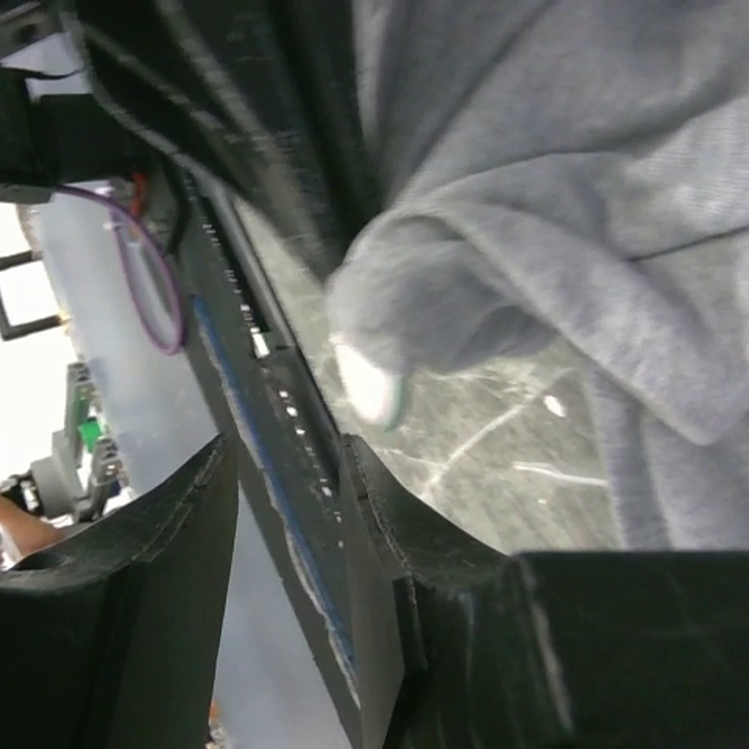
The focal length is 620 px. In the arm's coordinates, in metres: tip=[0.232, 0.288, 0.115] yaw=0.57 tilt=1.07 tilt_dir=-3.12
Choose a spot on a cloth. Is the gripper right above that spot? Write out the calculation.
Cloth: pixel (585, 156)
Where the gripper would land: (559, 361)
Gap right in the image ≈ 0.032 m
Gap up in the image ≈ 0.068 m
Image right, in the arm's axes = (cos(yaw), sin(yaw)) = (cos(0.57), sin(0.57)) = (0.842, 0.540)
Image up, in the arm's axes = (-sin(yaw), cos(yaw)) = (-0.540, 0.842)
Move = gap right × image right + gap up × image up = 0.032 × (0.842, 0.540) + 0.068 × (-0.540, 0.842) = (-0.010, 0.075) m
Goal = tip + move = (0.232, 0.288) + (-0.010, 0.075) = (0.222, 0.363) m
Length of the move = √((-0.010)² + 0.075²) = 0.076 m
Lined up (within 0.02 m)? 0.076 ≥ 0.02, so no
